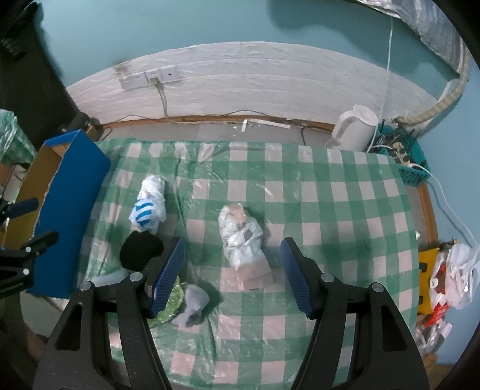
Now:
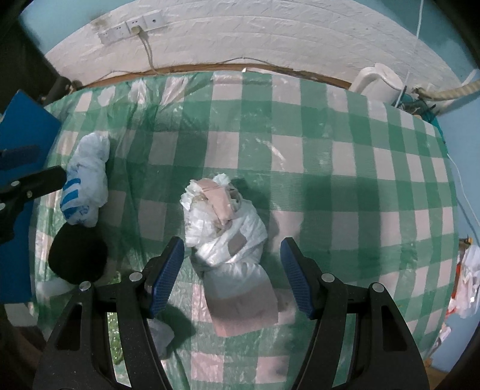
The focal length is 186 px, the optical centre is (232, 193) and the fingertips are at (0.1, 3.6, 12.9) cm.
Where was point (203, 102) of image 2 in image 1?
[224, 161]
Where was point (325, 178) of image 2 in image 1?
[297, 204]
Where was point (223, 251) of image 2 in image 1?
[241, 238]
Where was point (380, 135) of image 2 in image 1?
[337, 173]
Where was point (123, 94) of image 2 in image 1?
[170, 151]
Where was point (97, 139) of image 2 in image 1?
[157, 180]
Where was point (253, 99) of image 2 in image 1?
[254, 160]
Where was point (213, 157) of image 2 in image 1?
[231, 194]
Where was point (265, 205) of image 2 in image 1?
[262, 221]
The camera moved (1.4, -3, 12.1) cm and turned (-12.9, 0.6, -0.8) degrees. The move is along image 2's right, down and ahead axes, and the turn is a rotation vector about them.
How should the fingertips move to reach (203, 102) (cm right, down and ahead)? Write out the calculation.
In image 1: (224, 161)
Lens distortion: too large to triangulate
Depth ≈ 16.7 cm
Right of the camera ≈ -2.9 cm
Down from the camera ≈ -9.1 cm
Offset = (right, down, depth) - fingertips = (-2.9, -9.1, 16.7) - (0.1, 3.6, 12.9) = (-3.0, -12.7, 3.8) cm
If I closed now, would that point be between the fingertips? no
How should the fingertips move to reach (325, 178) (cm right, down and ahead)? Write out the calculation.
In image 1: (297, 204)
Lens distortion: too large to triangulate
Depth ≈ 15.2 cm
Right of the camera ≈ 8.4 cm
Down from the camera ≈ -1.4 cm
Offset = (right, down, depth) - fingertips = (8.4, -1.4, 15.2) - (0.1, 3.6, 12.9) = (8.3, -5.0, 2.3) cm
If I closed now, would that point be between the fingertips? no
